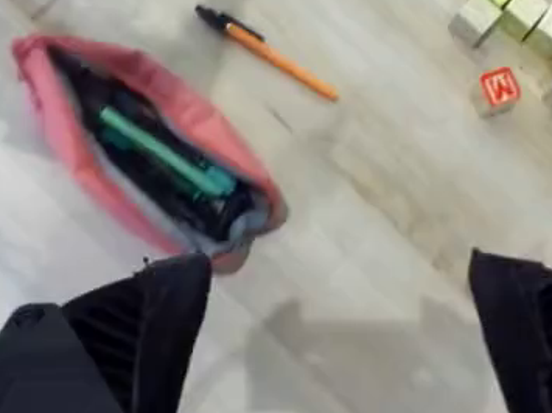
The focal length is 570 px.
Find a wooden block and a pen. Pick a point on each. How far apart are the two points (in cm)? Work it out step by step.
Wooden block: at (473, 24), depth: about 49.7 cm
Pen: at (221, 22), depth: about 49.8 cm
Gap across the image: about 22.0 cm
Depth gap = 49.8 - 49.7 = 0.1 cm
Total distance = sqrt(gap across the image^2 + depth gap^2) = sqrt(22.0^2 + 0.1^2) = 22.0 cm
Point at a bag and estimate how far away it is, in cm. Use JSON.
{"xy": [154, 154], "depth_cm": 45.0}
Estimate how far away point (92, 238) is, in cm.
47.2
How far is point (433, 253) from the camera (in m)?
0.496
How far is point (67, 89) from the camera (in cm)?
40.6
